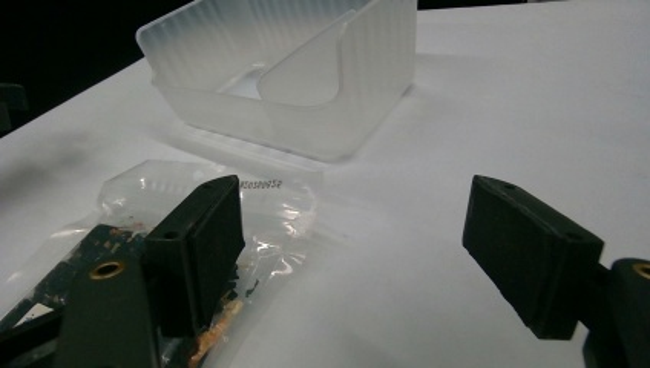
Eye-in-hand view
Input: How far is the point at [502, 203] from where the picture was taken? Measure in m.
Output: 0.083 m
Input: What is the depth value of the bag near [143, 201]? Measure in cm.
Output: 26.4 cm
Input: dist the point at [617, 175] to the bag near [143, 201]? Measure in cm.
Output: 31.4 cm
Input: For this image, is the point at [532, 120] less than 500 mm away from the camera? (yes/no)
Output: Yes
